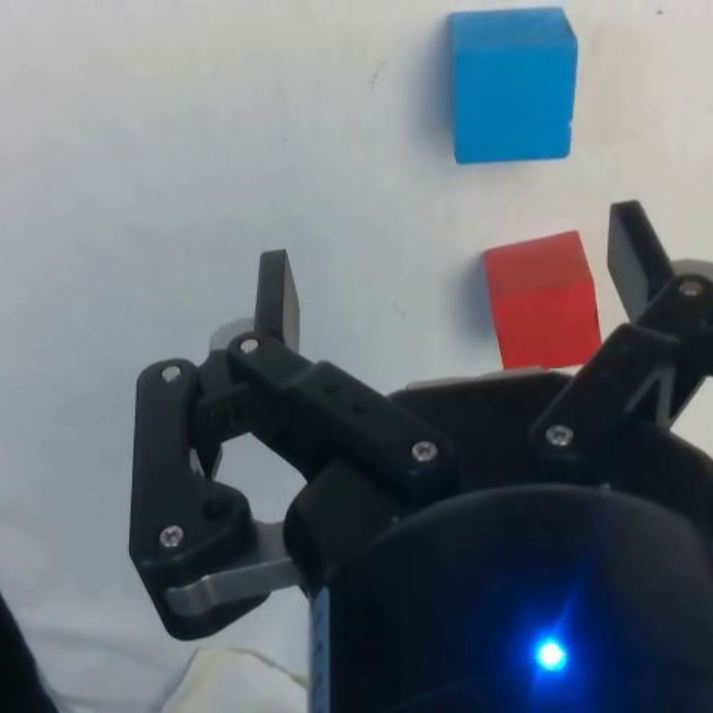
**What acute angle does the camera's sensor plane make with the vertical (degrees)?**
54 degrees.

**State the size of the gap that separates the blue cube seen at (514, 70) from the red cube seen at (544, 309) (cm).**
6 cm.

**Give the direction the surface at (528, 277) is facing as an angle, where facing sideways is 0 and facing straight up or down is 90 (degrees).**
2 degrees.

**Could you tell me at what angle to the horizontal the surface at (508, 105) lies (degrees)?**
0 degrees.

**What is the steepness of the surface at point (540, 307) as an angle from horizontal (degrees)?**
9 degrees.

